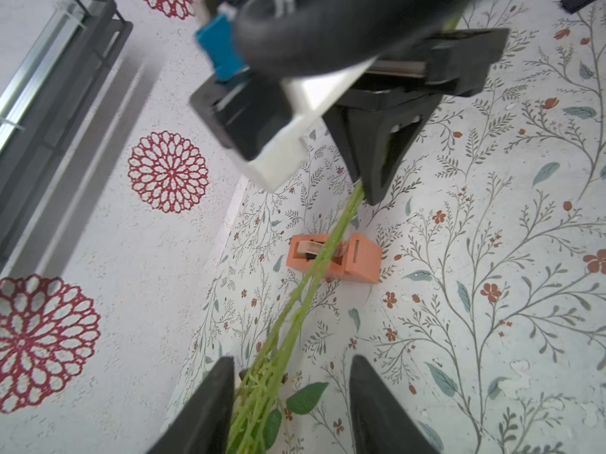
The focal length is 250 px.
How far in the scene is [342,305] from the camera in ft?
1.123

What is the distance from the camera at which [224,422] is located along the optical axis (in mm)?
84

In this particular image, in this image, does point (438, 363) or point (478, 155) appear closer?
point (438, 363)

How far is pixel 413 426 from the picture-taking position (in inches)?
2.42

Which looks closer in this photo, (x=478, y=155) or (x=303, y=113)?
(x=303, y=113)

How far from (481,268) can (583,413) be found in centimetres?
11.1

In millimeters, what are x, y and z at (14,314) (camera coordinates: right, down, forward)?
(-465, 133, 398)

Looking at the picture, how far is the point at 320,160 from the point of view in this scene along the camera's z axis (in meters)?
0.482

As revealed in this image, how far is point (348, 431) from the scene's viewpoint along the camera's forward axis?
282mm

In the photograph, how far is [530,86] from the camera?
0.279m

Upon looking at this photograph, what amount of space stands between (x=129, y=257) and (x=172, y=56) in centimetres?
41.7

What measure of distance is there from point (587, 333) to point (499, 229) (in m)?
0.094

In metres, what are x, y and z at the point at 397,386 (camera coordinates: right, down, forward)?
(0.097, 0.154, 0.265)

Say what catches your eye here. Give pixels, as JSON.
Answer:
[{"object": "tape dispenser", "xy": [337, 259]}]

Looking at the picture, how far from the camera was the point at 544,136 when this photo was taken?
0.255m

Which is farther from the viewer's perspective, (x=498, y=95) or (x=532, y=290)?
(x=498, y=95)

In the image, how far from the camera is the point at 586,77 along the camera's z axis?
249 millimetres

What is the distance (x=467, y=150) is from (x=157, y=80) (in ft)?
1.934
